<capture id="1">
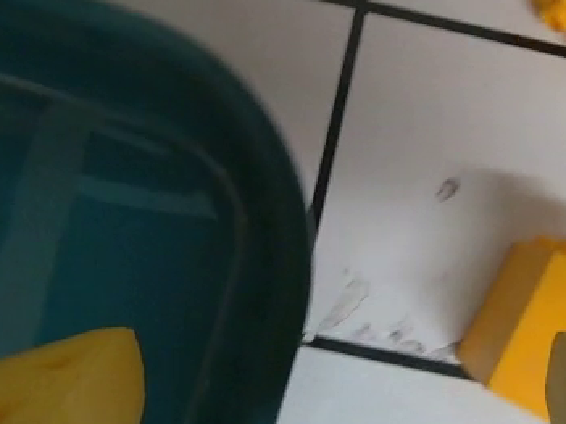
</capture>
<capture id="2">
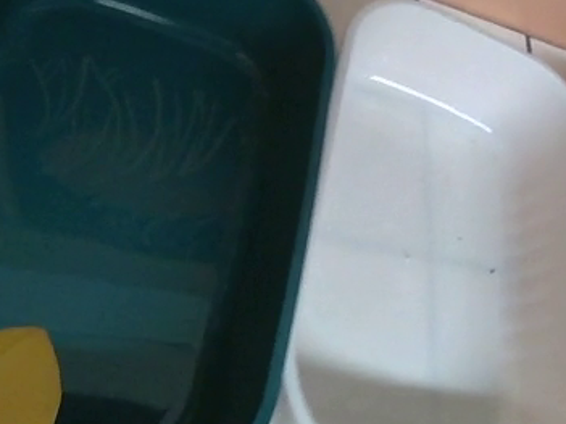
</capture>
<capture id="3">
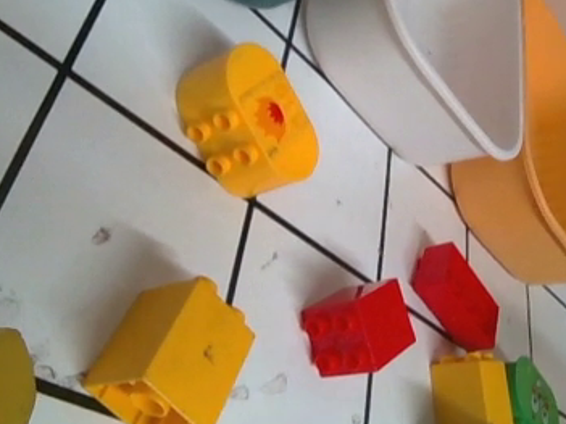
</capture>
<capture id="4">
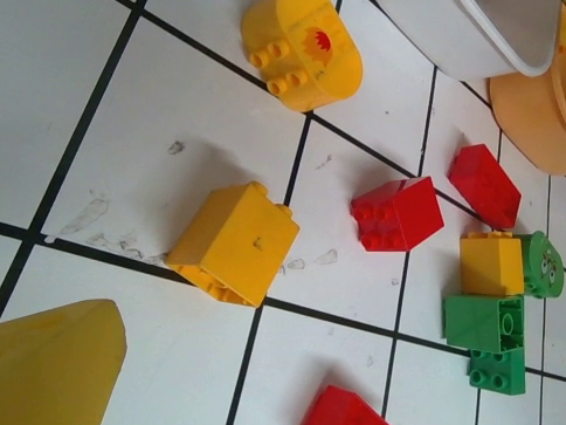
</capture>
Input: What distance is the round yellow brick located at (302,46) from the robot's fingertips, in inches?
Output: 6.0
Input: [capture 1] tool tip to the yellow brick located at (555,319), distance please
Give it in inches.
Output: 3.3
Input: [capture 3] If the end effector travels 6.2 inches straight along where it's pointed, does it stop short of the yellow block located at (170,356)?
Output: No.
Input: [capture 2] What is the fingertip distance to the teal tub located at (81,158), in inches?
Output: 9.3
